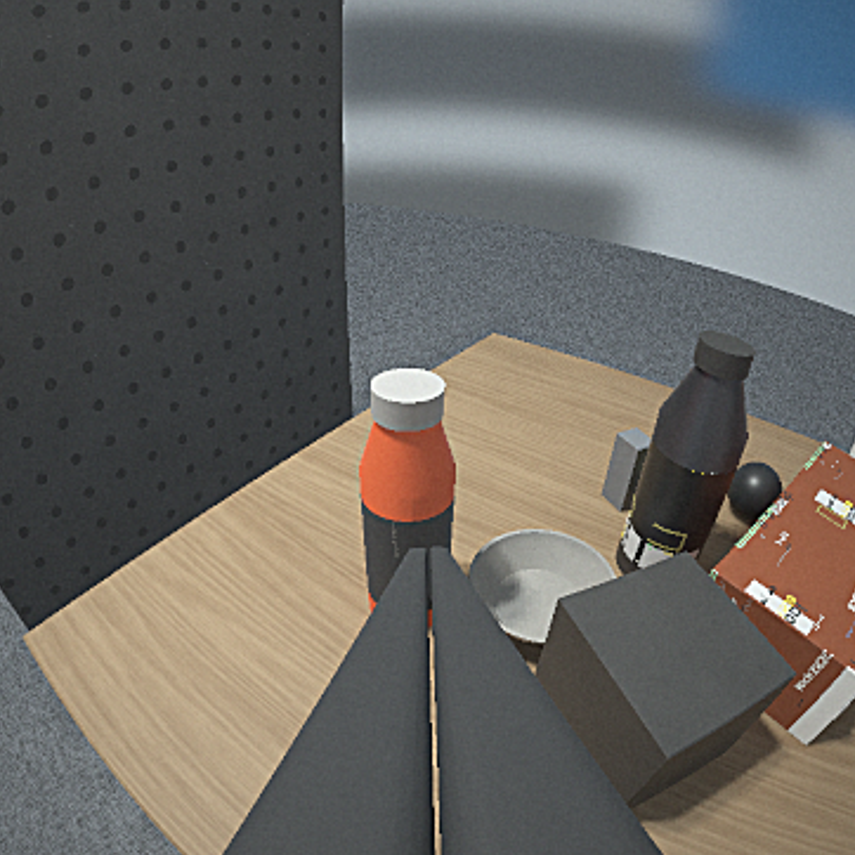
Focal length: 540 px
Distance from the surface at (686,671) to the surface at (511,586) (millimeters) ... 131 millimeters
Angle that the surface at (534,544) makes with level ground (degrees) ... 55°
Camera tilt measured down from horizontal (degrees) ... 32°
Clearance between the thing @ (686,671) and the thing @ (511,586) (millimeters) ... 4 millimeters
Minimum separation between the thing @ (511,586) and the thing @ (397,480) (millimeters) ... 10 millimeters
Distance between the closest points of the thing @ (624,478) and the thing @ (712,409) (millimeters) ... 24 millimeters
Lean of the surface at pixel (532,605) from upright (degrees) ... 90°
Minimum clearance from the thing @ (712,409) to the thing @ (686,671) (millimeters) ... 40 millimeters
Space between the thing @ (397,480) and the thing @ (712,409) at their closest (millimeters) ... 109 millimeters
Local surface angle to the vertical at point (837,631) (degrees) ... 90°
